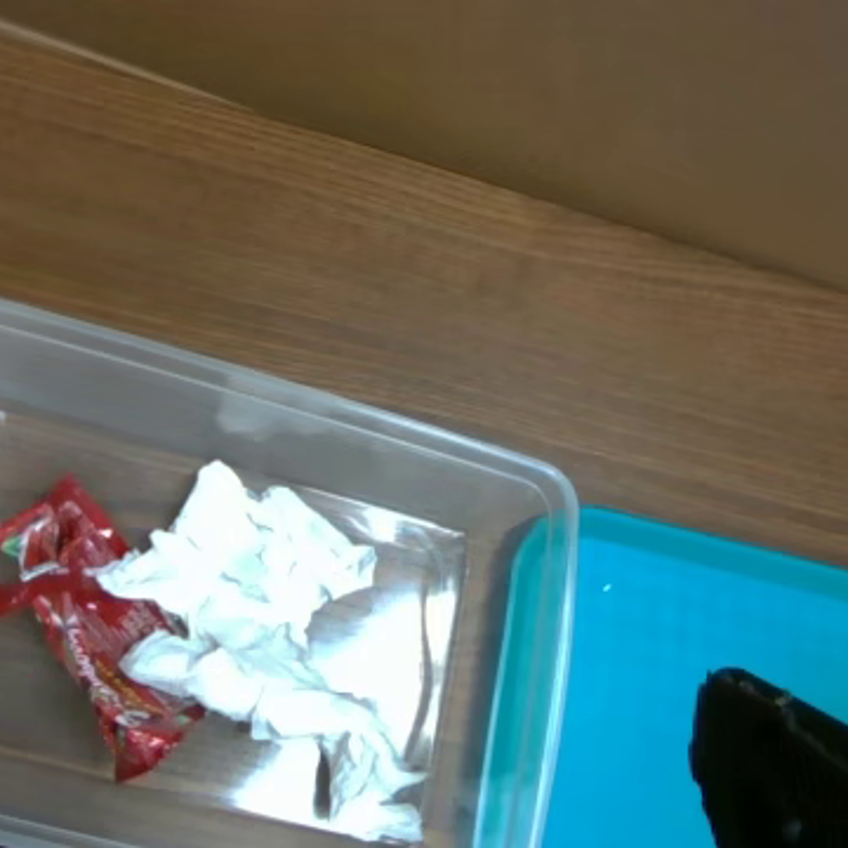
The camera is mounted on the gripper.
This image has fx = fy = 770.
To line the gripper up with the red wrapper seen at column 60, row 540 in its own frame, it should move 13cm to the left and 13cm down.
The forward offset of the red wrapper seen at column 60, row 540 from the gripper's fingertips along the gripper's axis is 22cm.
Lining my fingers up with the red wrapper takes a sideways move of 13cm to the left.
